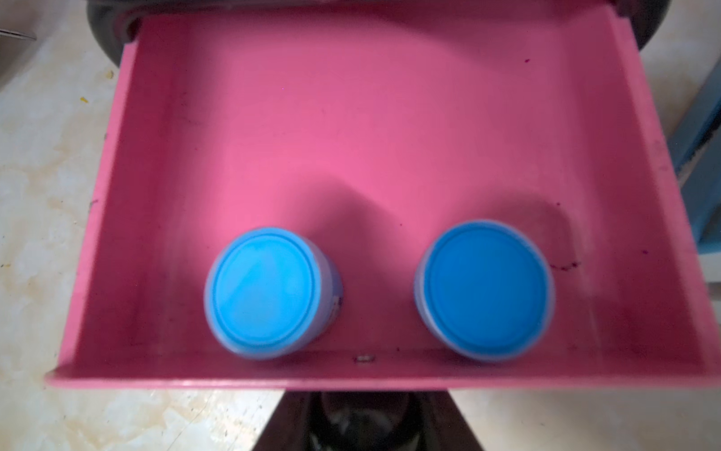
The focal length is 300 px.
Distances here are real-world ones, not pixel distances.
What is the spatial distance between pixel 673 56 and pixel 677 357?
0.217 metres

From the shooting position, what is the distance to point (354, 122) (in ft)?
0.382

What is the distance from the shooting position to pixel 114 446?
0.184 m

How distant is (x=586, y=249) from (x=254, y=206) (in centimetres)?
12.0

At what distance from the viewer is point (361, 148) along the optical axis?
11.5 cm

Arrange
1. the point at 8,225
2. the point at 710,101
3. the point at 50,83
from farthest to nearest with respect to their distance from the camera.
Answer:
1. the point at 50,83
2. the point at 8,225
3. the point at 710,101

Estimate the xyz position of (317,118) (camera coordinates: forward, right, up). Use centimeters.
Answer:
(11.8, -1.7, 3.9)

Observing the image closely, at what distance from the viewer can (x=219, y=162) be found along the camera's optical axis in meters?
0.119

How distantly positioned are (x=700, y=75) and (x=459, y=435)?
0.889 feet

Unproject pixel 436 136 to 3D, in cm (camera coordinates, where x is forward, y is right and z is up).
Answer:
(11.3, 2.9, 3.1)

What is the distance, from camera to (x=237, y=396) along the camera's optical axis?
0.182 m

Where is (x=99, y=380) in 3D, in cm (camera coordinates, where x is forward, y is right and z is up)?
(8.2, -7.0, -3.9)

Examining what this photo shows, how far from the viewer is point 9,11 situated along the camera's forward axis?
10.92 inches

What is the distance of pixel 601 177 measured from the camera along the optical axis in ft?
0.327

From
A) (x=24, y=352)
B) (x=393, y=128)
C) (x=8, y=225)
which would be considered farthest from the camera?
(x=8, y=225)

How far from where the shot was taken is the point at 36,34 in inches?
10.53

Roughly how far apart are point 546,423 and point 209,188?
0.652ft

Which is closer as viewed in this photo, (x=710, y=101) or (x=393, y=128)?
(x=393, y=128)

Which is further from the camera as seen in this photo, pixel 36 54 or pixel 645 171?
pixel 36 54

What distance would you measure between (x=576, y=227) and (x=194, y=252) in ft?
0.458

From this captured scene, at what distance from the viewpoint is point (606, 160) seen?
0.097m

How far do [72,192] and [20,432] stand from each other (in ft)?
0.486

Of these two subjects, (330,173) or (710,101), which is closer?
(330,173)
